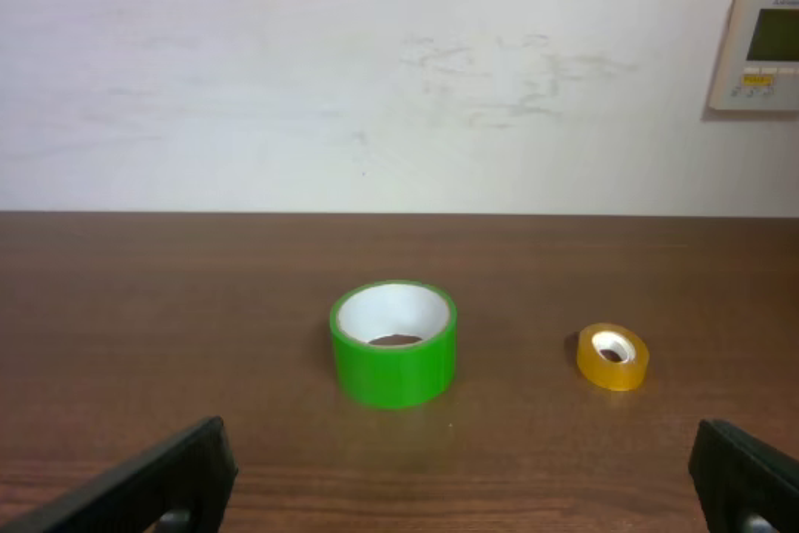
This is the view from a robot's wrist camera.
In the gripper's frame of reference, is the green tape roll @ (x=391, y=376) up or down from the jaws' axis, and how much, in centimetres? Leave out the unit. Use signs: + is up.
-12.8
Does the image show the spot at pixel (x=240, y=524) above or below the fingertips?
below
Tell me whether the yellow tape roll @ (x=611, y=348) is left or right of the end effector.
right
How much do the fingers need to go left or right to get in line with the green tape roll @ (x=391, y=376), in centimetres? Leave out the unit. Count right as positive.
-5.0
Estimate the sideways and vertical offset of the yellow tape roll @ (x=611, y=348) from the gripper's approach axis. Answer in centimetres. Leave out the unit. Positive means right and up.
[11.6, -14.8]
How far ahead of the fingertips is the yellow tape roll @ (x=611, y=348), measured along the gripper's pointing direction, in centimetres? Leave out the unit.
25.0
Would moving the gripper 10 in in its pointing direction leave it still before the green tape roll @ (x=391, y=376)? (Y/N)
N
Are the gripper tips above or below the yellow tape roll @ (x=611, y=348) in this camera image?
below
